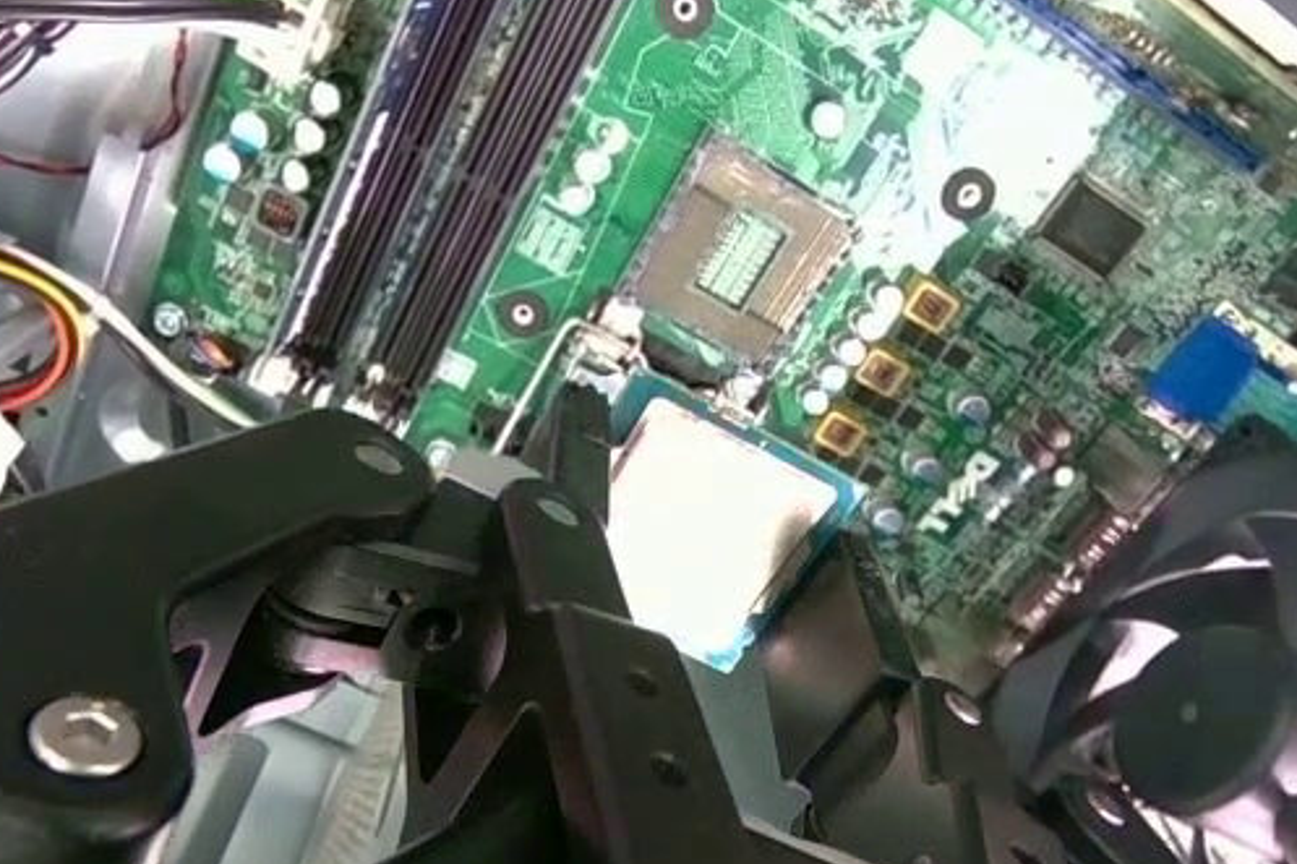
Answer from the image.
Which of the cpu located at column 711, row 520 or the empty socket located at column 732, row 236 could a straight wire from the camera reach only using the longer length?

the empty socket

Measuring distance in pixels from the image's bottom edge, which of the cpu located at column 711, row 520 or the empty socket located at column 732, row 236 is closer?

the cpu

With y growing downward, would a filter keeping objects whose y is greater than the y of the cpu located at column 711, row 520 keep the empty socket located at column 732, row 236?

no

